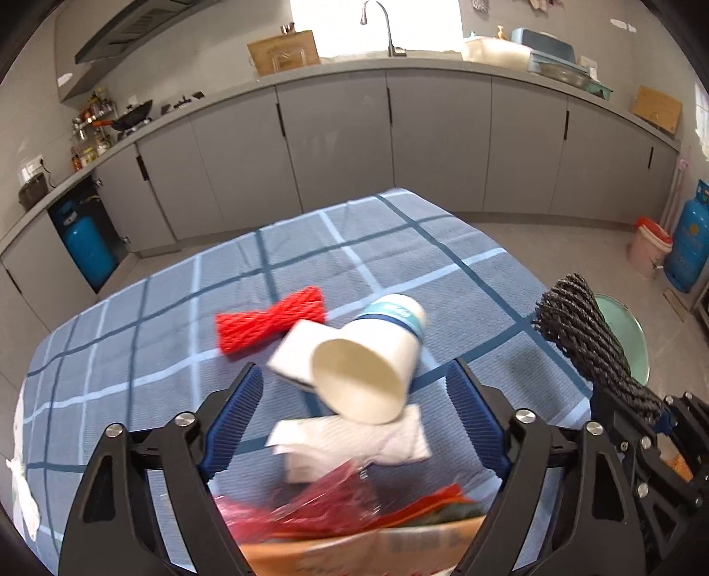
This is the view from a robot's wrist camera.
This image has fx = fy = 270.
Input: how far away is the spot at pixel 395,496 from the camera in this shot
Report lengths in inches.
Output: 5.9 inches, roughly.
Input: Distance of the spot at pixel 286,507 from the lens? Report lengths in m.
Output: 0.115 meters.
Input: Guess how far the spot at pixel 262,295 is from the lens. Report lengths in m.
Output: The depth is 0.307 meters.
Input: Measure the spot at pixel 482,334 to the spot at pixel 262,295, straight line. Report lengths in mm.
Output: That's roughly 241 millimeters.
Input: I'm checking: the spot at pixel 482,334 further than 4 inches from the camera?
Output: yes
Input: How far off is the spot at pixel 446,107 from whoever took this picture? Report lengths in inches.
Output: The depth is 33.7 inches.
